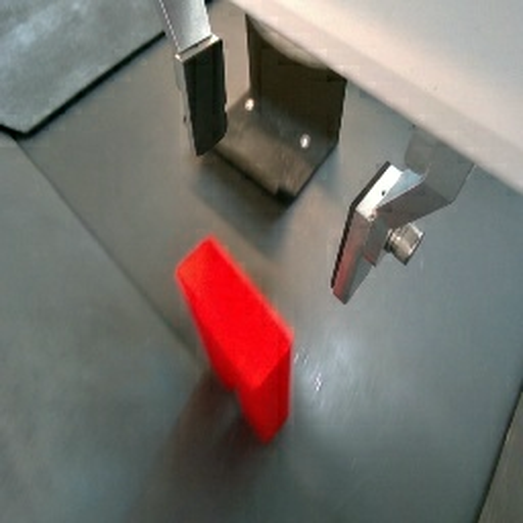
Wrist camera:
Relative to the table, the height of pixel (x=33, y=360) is 7.6 cm.
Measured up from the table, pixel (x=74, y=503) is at 8.5 cm.
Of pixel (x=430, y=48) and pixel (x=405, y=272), pixel (x=405, y=272) is lower.
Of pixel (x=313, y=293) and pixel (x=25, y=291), pixel (x=25, y=291) is higher.
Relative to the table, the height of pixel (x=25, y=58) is 4.2 cm.
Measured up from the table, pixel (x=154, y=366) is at 3.3 cm.
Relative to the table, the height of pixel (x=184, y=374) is 2.1 cm.
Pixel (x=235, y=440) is 2.2 cm above the table.
